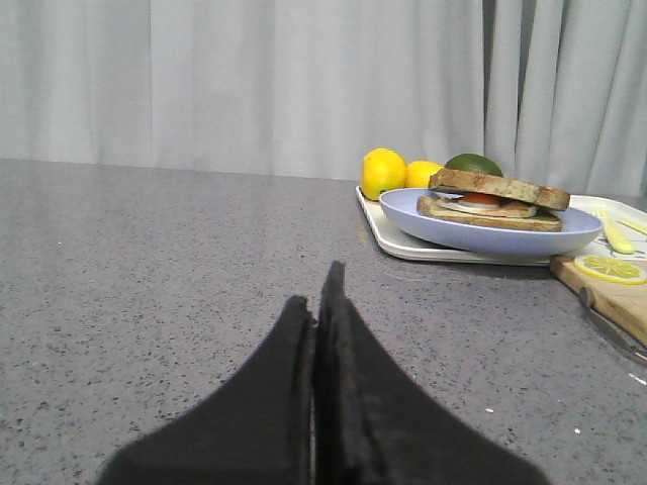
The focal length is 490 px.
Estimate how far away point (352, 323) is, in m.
0.102
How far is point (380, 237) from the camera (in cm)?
48.1
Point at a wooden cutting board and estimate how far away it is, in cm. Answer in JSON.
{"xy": [621, 303], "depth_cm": 36.9}
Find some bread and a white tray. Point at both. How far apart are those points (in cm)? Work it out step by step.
Bread: at (446, 181), depth ≈ 50.7 cm
White tray: at (396, 243), depth ≈ 50.4 cm
Gap across the image ≈ 8.1 cm
Depth gap = 50.7 - 50.4 = 0.3 cm
Distance = √(gap across the image² + depth gap²) = √(8.1² + 0.3²) = 8.1 cm
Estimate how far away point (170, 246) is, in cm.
46.6
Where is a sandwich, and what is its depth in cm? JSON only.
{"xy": [468, 197], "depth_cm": 52.9}
